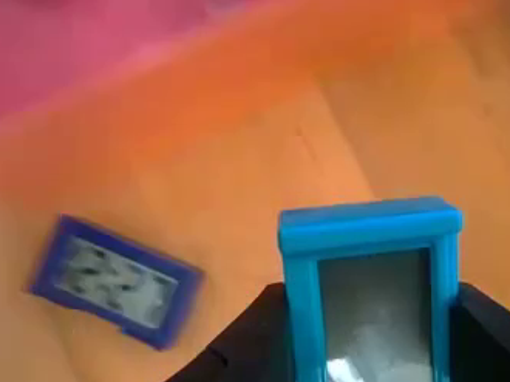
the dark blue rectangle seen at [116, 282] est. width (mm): 33
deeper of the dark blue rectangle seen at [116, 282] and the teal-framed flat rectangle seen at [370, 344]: dark blue rectangle
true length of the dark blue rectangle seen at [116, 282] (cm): 6
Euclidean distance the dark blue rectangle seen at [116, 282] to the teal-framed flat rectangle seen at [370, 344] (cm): 14
